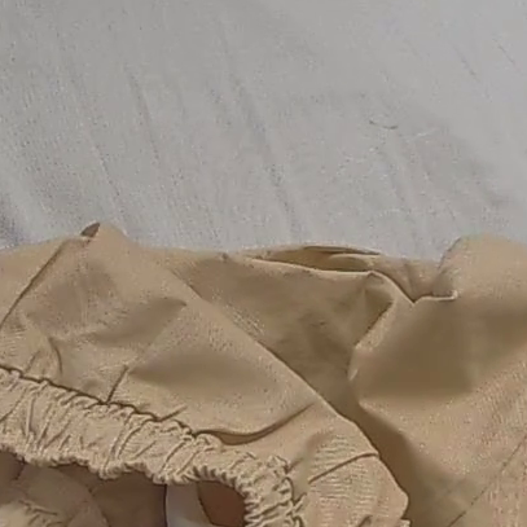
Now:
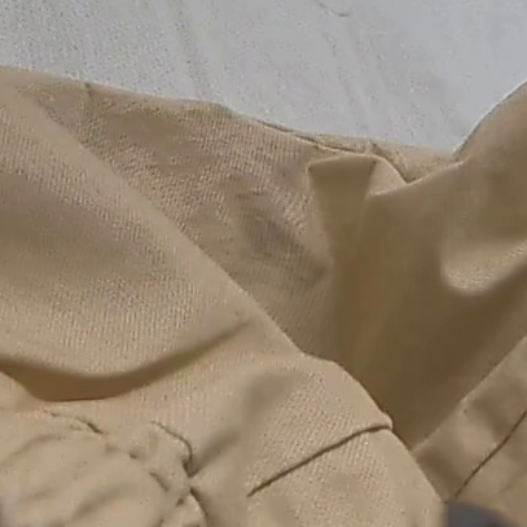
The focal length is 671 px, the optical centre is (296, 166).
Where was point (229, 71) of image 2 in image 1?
[309, 201]
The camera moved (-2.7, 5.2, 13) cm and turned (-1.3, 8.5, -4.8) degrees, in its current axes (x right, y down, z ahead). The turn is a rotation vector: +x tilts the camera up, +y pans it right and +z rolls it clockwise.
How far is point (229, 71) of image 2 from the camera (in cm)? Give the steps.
Same point in image 1: (309, 201)
Lens distortion: small
Without the rotation = (309, 201) rotated by (1.3, -8.5, 4.8) degrees = (207, 183)
Shift in y = 183 - 71 = 112 px
Pixels from centre = 183 - 166 = 17 px
Depth = (focal length * move down - pixels from centre * move ahead) / shift = (671 * 5.2 - 17 * 13) / 112 = (3489.2 - 221) / 112 = 3268.2 / 112 = 29.2 cm
